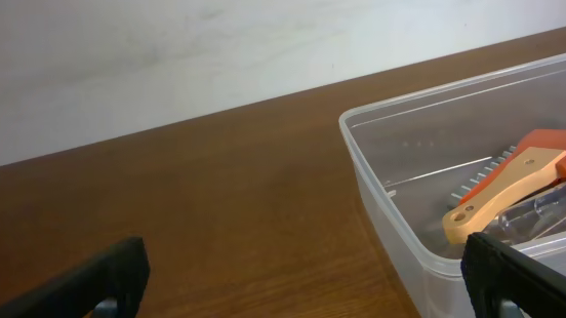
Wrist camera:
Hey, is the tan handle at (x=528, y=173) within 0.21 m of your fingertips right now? no
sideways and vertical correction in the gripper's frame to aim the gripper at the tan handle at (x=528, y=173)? 0.191 m right; 0.084 m down
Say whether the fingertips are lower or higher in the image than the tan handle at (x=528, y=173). lower
